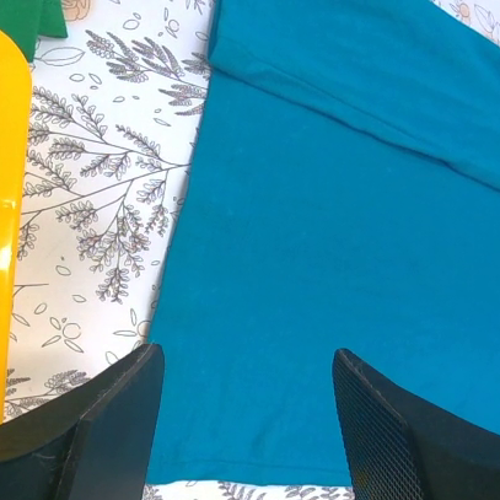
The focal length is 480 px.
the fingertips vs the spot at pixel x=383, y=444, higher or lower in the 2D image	higher
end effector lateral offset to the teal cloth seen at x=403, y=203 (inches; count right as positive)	4
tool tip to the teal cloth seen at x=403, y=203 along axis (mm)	179
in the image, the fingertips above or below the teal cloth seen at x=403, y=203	below
